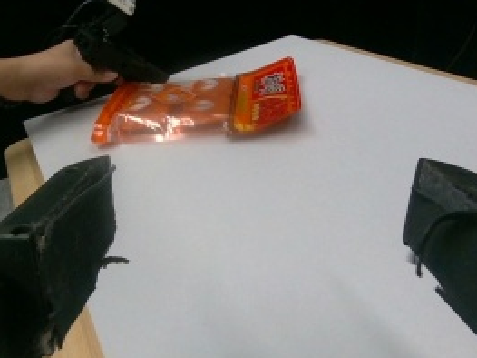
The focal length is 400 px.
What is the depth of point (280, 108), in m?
0.469
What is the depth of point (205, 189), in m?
0.383
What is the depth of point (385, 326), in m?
0.241
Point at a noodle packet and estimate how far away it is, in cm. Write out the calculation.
Position in the image: (158, 113)
Endpoints: (94, 122), (298, 90)
Apparent size = √((298 − 94)² + (122 − 90)²) = 206 px
True size ≈ 26.2 cm
Distance from the camera = focal length × true size ÷ apparent size = 400 × 26.2 ÷ 206 = 50.9 cm
